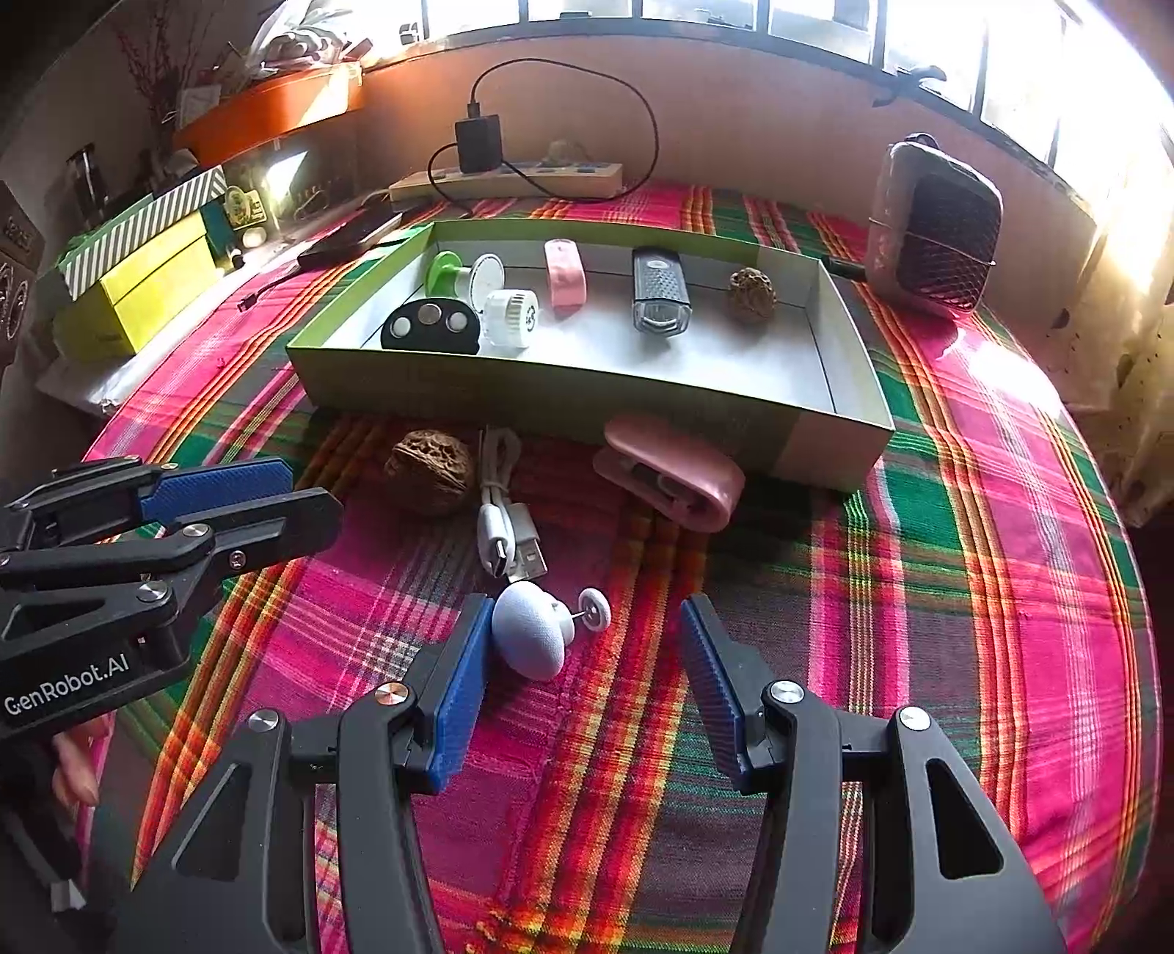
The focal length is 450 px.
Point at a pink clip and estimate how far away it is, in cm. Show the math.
Location: (672, 473)
Edge pixels: (604, 430), (734, 508)
Size in the image = sqrt((734 - 604)^2 + (508 - 430)^2) = 152 px
Actual size: about 4.6 cm
Depth = focal length * actual size / size in the image = 450 * 4.6 / 152 = 13.6 cm
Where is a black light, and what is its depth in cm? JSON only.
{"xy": [658, 290], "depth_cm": 19.6}
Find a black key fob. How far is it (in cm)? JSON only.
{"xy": [431, 324], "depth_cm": 18.7}
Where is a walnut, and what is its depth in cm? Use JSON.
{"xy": [751, 293], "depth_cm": 20.3}
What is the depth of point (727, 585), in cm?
13.3
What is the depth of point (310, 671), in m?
0.113
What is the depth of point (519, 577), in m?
0.130
